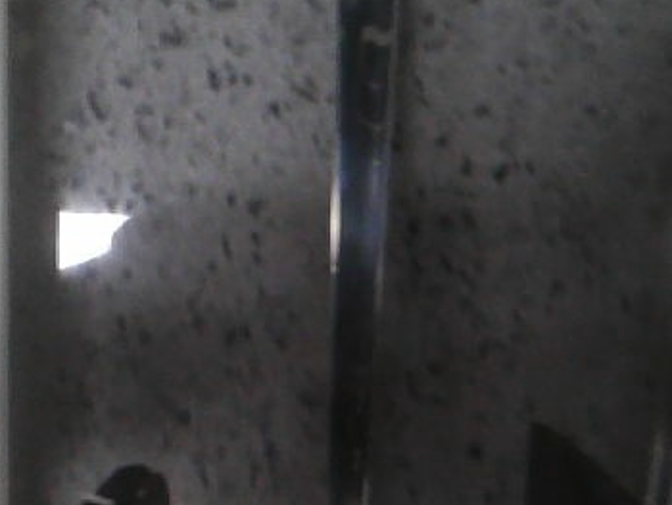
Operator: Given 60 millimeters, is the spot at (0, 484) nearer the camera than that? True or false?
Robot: False
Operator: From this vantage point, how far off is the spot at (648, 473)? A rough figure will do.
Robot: 142 millimeters
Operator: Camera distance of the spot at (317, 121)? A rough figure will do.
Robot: 129 millimeters
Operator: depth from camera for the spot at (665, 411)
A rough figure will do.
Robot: 140 millimeters
